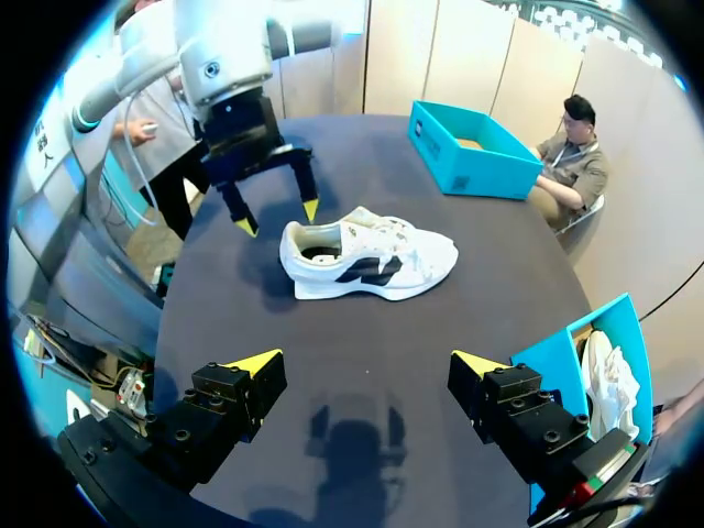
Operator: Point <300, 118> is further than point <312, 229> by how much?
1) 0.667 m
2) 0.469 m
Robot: 2
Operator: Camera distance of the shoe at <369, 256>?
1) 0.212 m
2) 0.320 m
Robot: 2
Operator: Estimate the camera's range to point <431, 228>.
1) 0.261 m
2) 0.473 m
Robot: 2
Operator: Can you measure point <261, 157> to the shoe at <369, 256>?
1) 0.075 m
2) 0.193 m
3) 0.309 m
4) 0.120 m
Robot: 2
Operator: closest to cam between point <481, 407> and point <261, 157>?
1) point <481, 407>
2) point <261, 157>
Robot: 1
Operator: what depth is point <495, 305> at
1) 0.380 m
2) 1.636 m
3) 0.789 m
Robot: 1
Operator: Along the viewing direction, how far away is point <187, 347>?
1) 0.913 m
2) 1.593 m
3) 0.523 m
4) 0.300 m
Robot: 4
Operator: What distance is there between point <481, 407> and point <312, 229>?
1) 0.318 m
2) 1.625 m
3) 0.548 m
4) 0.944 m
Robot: 1
